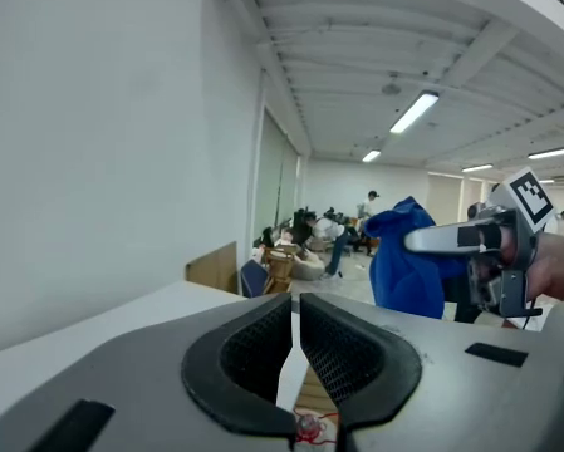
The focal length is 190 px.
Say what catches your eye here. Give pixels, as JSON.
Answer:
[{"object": "blue cloth", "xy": [407, 263]}]

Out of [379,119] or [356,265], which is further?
[356,265]

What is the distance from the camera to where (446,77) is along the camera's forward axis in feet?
3.85

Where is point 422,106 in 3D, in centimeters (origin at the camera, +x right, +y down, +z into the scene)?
(151.5, -125.0, 148.1)

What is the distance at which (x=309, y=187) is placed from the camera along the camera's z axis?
179.71 inches

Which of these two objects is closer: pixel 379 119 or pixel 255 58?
pixel 255 58

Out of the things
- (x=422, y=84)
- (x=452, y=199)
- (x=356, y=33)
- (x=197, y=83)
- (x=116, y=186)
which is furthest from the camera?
(x=452, y=199)

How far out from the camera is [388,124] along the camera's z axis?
9.212ft

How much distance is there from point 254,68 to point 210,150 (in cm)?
103.0

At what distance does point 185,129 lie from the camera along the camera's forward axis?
33.12 inches

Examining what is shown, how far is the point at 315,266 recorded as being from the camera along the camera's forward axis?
323.8 cm

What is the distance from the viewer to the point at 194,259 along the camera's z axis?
1115mm

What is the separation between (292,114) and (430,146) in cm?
336.4

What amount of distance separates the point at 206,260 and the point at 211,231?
0.20 metres

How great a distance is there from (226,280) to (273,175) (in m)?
2.11

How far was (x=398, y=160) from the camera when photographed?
4.16m

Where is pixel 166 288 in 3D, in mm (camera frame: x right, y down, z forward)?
(-462, 259, 699)

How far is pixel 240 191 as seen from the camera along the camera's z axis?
1619 mm
